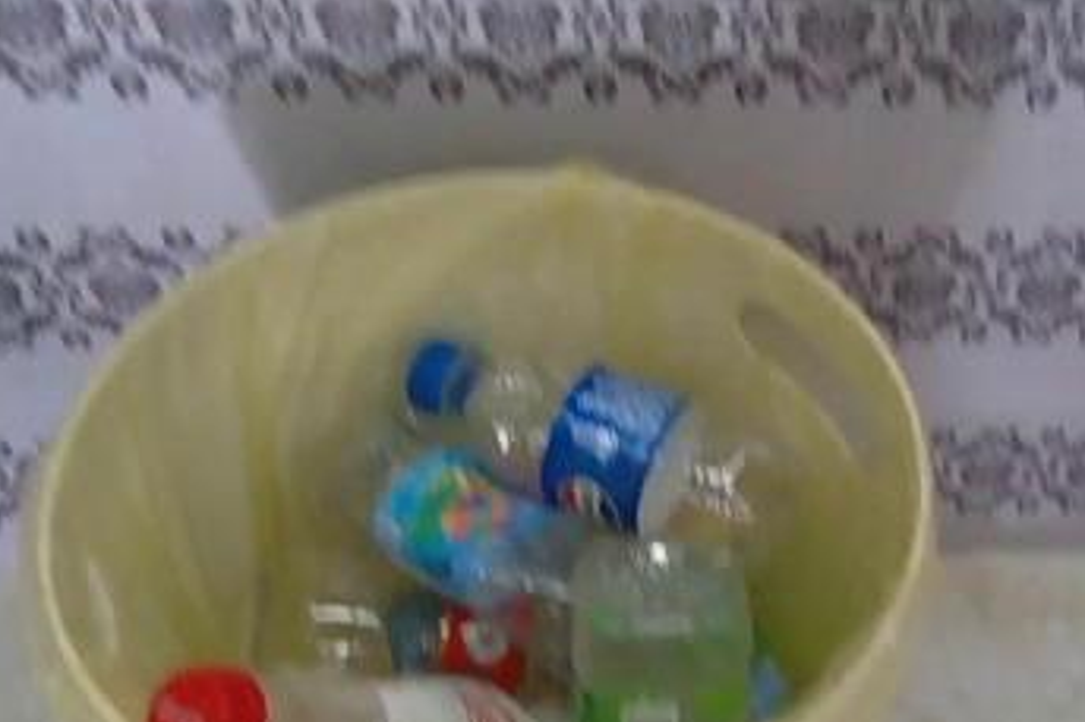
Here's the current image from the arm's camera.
### Fingers open to 0.96 inches. Is the blue label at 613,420 narrow enough for them? Return a boolean.
False

### From the camera's view, compared with the bin at 165,487, is the blue label right or left?
right

